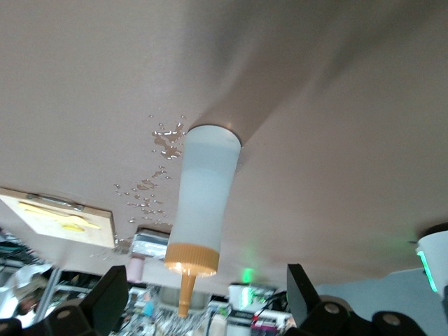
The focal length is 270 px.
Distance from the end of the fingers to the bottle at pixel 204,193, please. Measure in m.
0.122

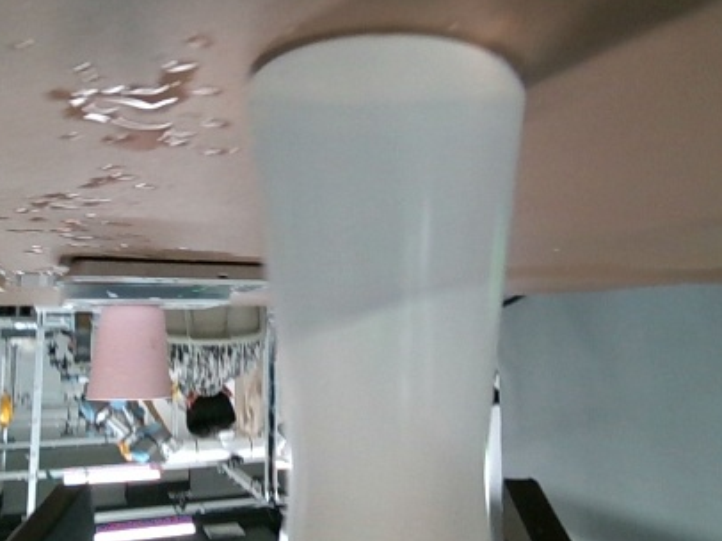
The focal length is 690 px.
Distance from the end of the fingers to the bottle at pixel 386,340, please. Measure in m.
0.045

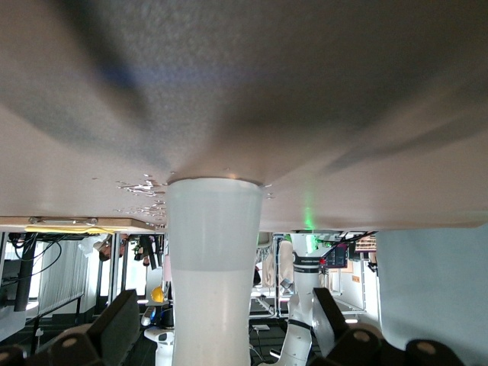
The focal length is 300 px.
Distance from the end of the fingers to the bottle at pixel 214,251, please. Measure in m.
0.030

